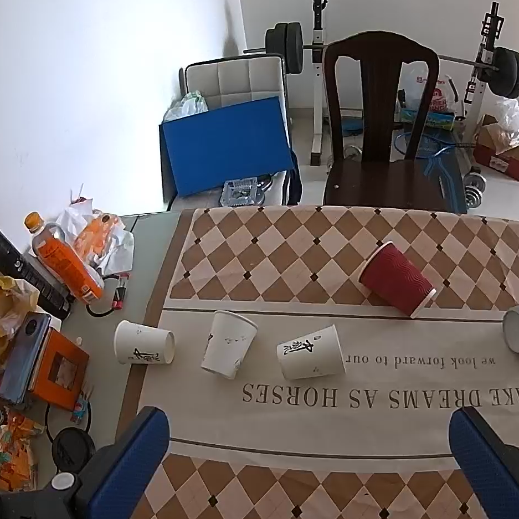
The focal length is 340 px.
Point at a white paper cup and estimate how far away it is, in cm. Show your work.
Position in the image: (232, 332)
Edge pixels: (215, 373), (239, 314)
Span in the image = sqrt((239 - 215)**2 + (373 - 314)**2) = 64 px
Real span ~ 9.4 cm
Distance from the camera = focal length * real span / span in the image = 340 * 9.4 / 64 = 49.9 cm
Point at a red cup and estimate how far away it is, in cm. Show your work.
Position in the image: (389, 275)
Edge pixels: (370, 257), (421, 307)
Span in the image = sqrt((421 - 370)**2 + (307 - 257)**2) = 71 px
Real span ~ 11.3 cm
Distance from the camera = focal length * real span / span in the image = 340 * 11.3 / 71 = 54.1 cm
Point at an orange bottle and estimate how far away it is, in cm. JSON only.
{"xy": [50, 247], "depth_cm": 45.6}
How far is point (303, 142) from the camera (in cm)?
209.5
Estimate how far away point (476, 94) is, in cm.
166.7
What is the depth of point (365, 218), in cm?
68.0
